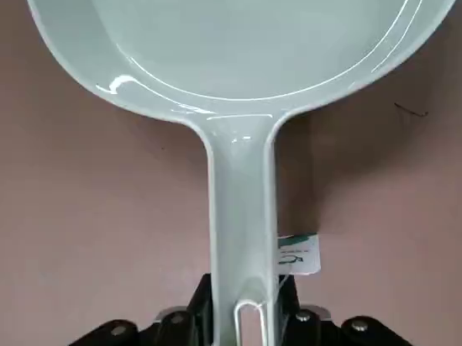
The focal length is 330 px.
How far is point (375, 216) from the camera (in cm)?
20.3
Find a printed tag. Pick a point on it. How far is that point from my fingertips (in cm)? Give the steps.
Where the fingertips would meet: pixel (250, 293), depth: about 15.6 cm
Printed tag: pixel (297, 249), depth: about 21.3 cm
Forward = object depth - fingertip depth = 21.3 - 15.6 = 5.7 cm
Right of the fingertips: about 2.8 cm
Down from the fingertips: about -0.9 cm
Distance = sqrt(forward^2 + right^2 + down^2) = sqrt(5.7^2 + 2.8^2 + (-0.9)^2) = 6.4 cm
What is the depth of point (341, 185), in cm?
20.4
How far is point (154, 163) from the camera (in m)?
0.218
